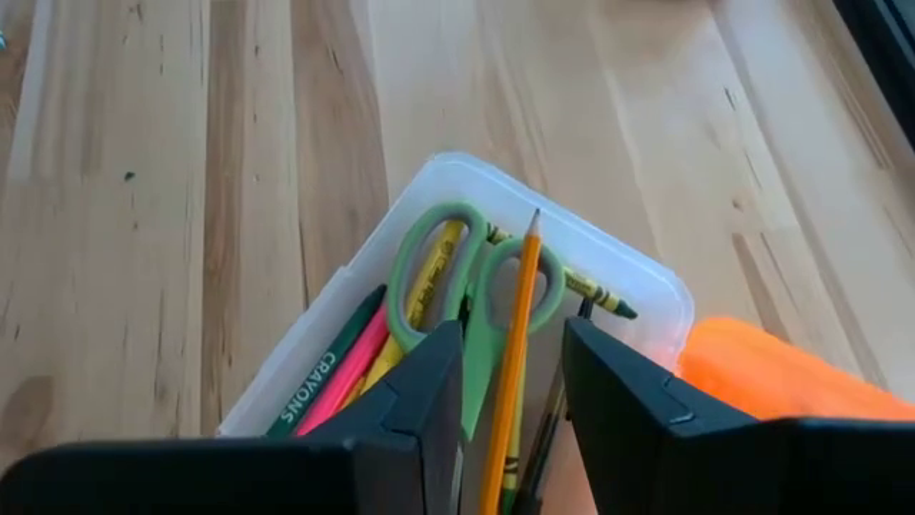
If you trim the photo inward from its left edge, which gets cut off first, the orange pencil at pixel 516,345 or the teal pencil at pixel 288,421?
the teal pencil
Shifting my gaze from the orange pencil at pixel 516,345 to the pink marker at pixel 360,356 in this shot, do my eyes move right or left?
left
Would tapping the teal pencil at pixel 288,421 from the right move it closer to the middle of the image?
no
